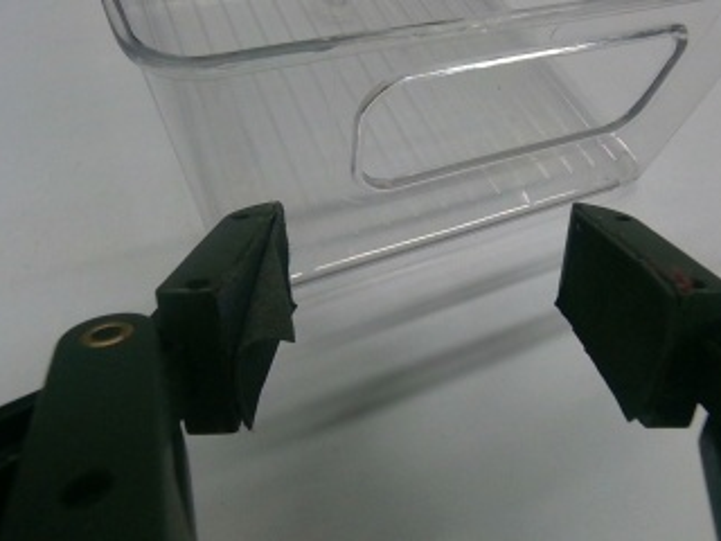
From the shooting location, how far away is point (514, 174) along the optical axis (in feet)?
0.57

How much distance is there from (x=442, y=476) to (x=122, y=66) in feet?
0.59

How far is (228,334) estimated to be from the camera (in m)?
0.08

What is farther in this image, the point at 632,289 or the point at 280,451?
the point at 280,451

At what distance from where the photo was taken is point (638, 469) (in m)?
0.13

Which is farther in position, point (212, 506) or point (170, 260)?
point (170, 260)

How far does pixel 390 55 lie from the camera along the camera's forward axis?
3.57 inches

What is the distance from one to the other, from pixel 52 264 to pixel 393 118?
12.0cm

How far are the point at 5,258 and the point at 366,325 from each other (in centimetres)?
10.4

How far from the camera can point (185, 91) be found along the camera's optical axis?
0.08m

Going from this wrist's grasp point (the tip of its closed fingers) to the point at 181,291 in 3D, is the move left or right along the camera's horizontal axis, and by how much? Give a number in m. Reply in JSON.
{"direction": "left", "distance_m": 0.041}

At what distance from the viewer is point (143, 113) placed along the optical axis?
0.582 feet

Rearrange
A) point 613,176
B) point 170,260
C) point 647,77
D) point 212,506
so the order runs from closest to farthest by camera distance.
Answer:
point 212,506 → point 170,260 → point 613,176 → point 647,77

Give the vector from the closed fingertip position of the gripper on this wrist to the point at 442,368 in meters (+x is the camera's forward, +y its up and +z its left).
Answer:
(0.031, -0.032, -0.009)

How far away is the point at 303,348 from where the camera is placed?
13.9 centimetres

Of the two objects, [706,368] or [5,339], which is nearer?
[706,368]

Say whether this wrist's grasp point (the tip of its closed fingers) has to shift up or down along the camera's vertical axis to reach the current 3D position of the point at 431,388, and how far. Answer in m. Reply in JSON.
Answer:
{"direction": "down", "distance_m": 0.037}

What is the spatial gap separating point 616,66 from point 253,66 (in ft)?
0.65

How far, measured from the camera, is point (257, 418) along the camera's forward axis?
0.13 meters

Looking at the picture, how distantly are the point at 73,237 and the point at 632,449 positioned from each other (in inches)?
6.77

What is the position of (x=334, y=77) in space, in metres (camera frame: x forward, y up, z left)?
(0.092, 0.036, 0.005)

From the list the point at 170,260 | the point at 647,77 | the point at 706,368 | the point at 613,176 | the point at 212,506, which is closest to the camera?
the point at 706,368

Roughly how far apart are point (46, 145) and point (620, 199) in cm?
19.8

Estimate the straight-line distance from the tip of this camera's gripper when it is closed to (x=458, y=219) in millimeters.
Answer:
59

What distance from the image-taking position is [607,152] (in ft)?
0.60

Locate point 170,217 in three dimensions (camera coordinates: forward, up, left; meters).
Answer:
(0.157, 0.016, 0.058)

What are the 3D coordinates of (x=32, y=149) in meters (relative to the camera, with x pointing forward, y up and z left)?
(0.167, 0.039, 0.105)
